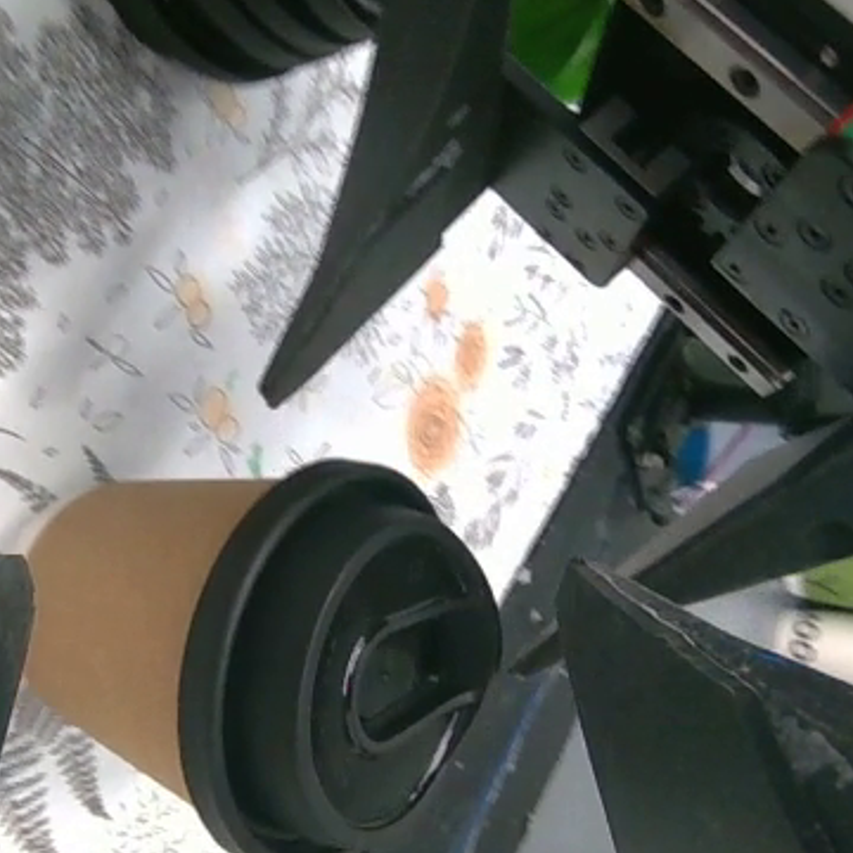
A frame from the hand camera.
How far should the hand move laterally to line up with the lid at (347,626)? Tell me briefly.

1 cm to the right to line up with the lid at (347,626).

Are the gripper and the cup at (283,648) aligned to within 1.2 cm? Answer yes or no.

No

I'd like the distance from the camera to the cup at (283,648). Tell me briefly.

That's 17 cm.

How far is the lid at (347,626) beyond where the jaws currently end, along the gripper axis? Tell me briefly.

About 1 cm, forward only.

